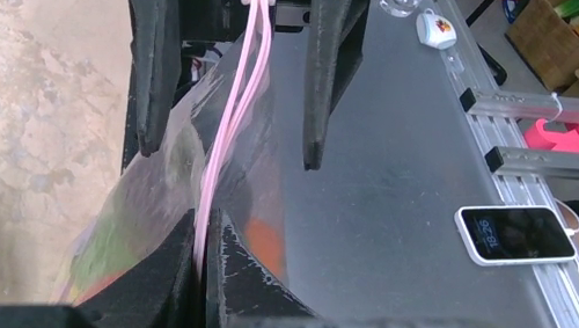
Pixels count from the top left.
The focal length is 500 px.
**If I'm looking through this camera, how far away is the spot at (510, 5)?**
approximately 2643 mm

**Which is at a greater distance from the camera, the spot at (425, 49) or the spot at (27, 235)?**
the spot at (425, 49)

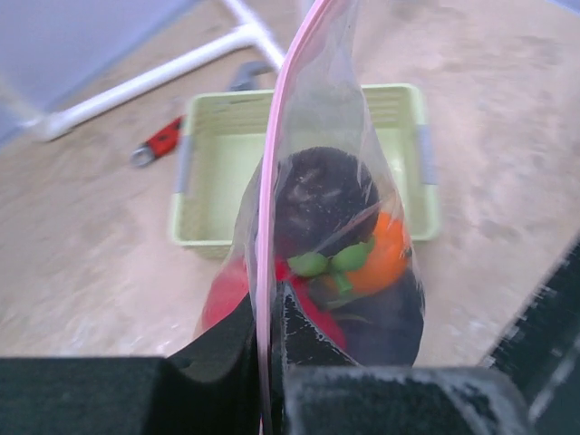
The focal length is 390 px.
**If I'm looking through this camera, how far away is the spot at (459, 159)?**
approximately 529 mm

**Which is at a greater distance from the camera, the spot at (75, 27) or the spot at (468, 235)?**
the spot at (75, 27)

